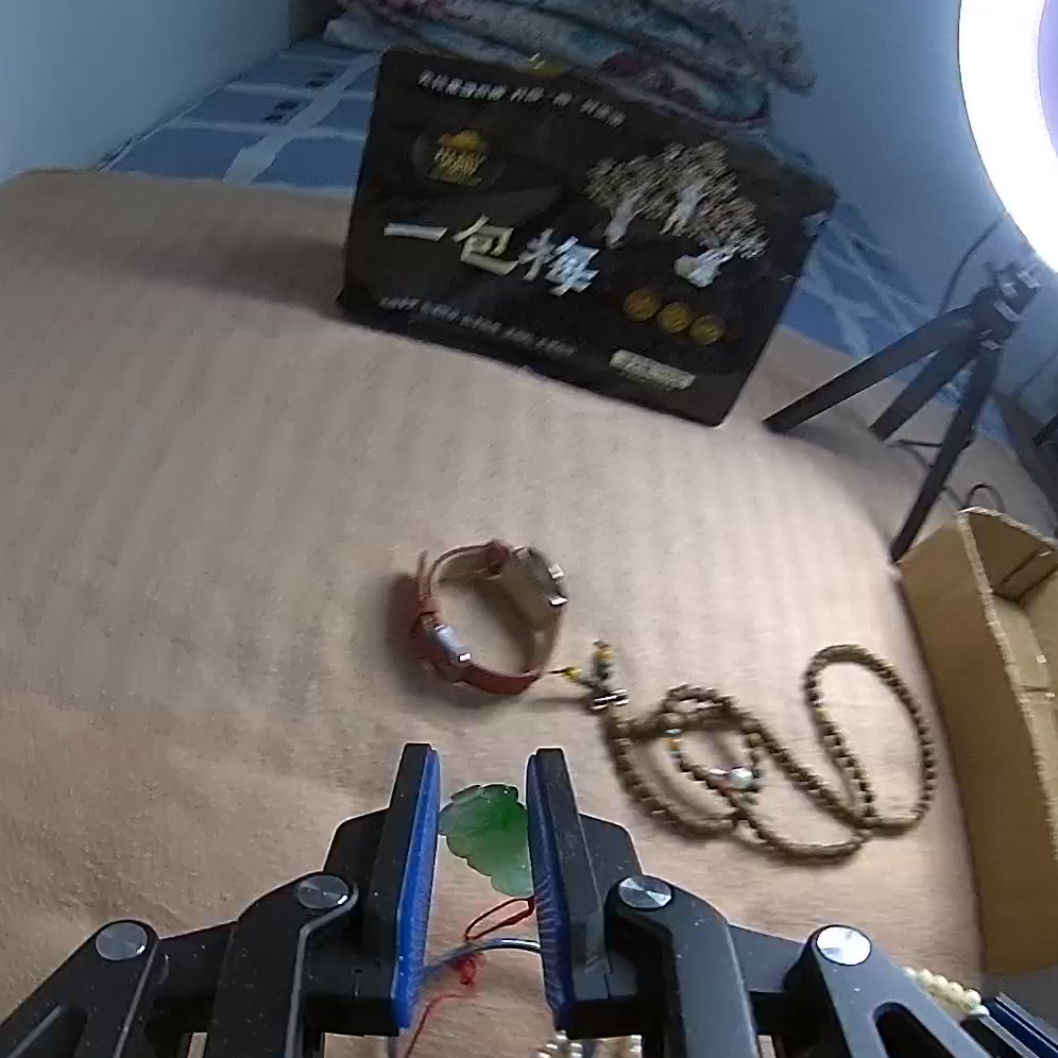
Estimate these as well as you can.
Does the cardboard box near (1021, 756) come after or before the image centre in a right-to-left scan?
before
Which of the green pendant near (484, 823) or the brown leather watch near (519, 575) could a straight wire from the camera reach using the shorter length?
the green pendant
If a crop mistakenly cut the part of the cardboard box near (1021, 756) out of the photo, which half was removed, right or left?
right
